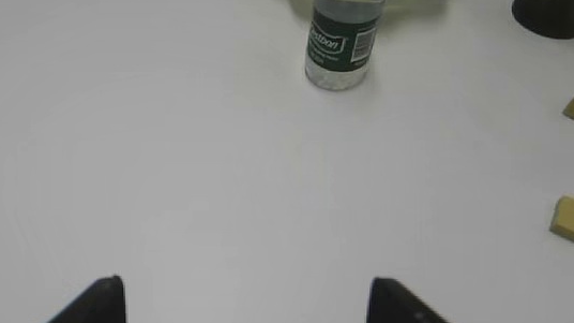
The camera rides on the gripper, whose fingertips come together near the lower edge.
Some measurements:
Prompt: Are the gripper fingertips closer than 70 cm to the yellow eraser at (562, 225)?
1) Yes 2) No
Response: 1

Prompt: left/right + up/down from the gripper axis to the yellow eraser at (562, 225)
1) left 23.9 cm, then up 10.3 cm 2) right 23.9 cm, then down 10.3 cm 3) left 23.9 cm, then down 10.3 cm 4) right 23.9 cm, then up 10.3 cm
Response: 2

